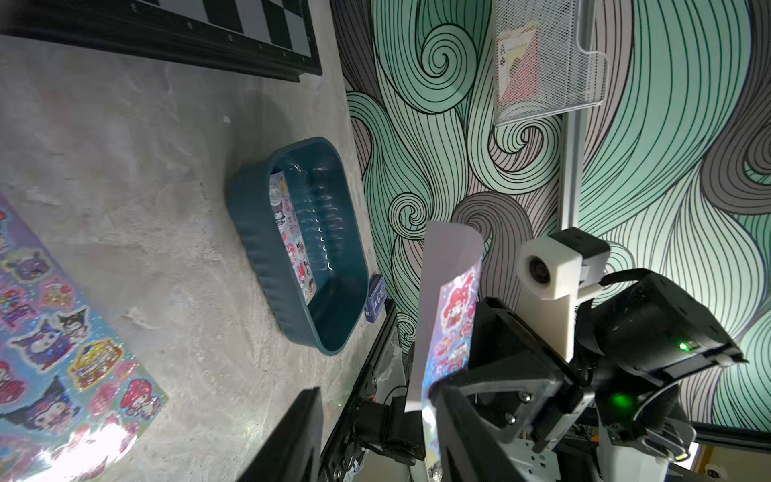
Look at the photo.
To bring the tool in line with the dark teal storage box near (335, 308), nudge it left.
The camera depth at the sticker sheet near (81, 399) is 6.8 inches.
Before approaching the sticker sheet near (81, 399), the arm must first move 7.6 inches to the left and 2.9 inches down.
Projected onto the approach axis, the distance from the fingertips to the dark teal storage box comes to 10.1 inches.
